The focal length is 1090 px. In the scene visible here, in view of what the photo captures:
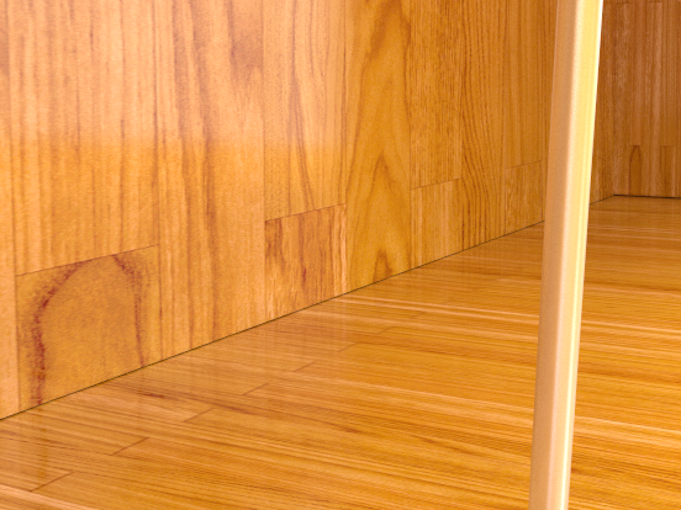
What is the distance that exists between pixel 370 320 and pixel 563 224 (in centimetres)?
47

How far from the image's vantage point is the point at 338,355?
27.1 inches

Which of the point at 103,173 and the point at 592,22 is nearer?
the point at 592,22

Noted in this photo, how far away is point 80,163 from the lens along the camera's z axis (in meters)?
0.60

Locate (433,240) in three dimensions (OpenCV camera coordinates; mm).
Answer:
(86, -14, 1017)

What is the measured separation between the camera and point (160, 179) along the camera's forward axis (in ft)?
2.16

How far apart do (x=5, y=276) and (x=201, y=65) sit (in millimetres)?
201

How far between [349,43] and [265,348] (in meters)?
0.27

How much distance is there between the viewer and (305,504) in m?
0.45

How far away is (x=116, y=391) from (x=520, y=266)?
1.57ft

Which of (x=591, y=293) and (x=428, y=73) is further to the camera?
(x=428, y=73)

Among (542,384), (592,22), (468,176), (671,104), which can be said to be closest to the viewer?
(592,22)

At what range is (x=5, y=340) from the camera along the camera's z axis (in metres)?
0.56

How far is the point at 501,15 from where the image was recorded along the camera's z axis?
3.70 ft

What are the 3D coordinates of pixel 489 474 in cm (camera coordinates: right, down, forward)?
(6, 10, 49)

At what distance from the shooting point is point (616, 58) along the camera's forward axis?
1512 millimetres

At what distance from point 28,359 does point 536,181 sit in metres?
0.79

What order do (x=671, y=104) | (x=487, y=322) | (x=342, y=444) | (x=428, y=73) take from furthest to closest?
(x=671, y=104)
(x=428, y=73)
(x=487, y=322)
(x=342, y=444)

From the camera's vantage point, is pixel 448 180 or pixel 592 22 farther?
pixel 448 180

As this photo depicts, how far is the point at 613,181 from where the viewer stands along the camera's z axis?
1541 millimetres

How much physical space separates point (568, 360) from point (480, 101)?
794mm

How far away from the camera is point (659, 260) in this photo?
3.35 feet

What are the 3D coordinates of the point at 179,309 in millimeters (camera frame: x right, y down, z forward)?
(-101, 34, 686)
